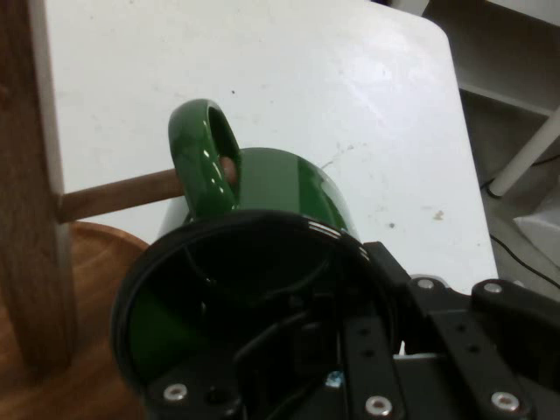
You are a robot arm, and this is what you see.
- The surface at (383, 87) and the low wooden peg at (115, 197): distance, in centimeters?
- About 36.5 centimeters apart.
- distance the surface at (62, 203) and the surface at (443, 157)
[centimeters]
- Just about 35.6 centimeters.
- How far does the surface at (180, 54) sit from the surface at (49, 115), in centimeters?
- 29.9 centimeters
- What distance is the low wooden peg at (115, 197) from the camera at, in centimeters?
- Maybe 19.9 centimeters.
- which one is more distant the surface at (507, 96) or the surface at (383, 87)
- The surface at (507, 96) is further away.
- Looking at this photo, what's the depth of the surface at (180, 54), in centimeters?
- Roughly 45.6 centimeters from the viewpoint.
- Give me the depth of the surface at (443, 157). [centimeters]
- Its depth is about 47.2 centimeters.
